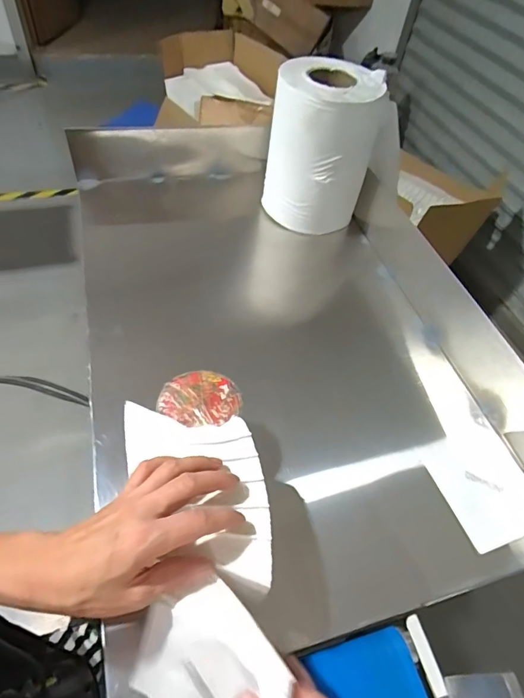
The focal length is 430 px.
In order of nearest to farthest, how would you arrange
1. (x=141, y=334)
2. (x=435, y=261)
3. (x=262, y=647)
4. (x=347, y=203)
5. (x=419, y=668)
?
1. (x=262, y=647)
2. (x=419, y=668)
3. (x=435, y=261)
4. (x=347, y=203)
5. (x=141, y=334)

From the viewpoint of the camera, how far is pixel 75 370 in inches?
63.87

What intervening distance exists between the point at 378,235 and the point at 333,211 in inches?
3.82

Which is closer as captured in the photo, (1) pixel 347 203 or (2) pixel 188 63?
(1) pixel 347 203

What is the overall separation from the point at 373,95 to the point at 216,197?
372 millimetres

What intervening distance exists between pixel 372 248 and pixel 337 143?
21.5 cm

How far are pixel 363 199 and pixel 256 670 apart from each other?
2.408 feet

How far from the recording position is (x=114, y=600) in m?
0.285

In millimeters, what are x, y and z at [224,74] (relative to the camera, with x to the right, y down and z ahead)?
(-192, -1397, 2189)

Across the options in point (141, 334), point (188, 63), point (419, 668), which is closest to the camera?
point (419, 668)

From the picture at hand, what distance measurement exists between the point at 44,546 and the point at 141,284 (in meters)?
1.585

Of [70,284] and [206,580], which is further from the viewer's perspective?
[70,284]

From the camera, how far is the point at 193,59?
84.94 inches

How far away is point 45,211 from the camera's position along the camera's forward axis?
2.111 m

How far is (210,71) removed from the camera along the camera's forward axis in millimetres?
2135

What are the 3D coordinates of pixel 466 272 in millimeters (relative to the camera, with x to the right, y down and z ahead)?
(1043, -390, 2202)

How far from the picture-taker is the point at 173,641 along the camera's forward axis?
1.048 ft

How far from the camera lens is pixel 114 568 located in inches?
10.96

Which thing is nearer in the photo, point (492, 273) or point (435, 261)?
point (435, 261)

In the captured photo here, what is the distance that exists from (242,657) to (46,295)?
6.461 feet

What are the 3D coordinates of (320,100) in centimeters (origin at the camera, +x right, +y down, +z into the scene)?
(8.4, -35.8, 62.0)

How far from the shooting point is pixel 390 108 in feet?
2.233

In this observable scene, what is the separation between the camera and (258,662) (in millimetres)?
296
